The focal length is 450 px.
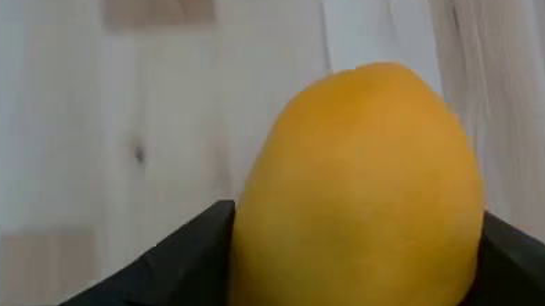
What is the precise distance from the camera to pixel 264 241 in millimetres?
82

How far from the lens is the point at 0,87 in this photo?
0.181 m

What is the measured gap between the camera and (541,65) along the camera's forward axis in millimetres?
177

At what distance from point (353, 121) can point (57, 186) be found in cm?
13.5

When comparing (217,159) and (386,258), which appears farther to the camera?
(217,159)

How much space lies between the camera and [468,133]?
17.4cm

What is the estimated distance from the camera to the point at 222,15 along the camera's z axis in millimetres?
182

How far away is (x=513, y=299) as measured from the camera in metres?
0.071

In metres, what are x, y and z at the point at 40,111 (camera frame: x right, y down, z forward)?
(-0.091, -0.016, 0.179)

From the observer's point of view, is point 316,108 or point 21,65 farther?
point 21,65

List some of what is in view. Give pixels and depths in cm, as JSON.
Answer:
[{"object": "lemon toy", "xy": [357, 225], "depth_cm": 7.8}]

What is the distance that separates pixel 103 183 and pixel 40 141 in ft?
0.098

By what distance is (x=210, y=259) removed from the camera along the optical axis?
0.080 metres

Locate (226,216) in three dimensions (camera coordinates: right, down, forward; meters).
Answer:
(-0.010, 0.013, 0.094)

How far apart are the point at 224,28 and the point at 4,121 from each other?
93 mm

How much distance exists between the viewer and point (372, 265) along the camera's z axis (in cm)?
7.7

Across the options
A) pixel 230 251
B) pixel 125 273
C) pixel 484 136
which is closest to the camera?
pixel 125 273

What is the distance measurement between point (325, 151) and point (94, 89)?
129 millimetres
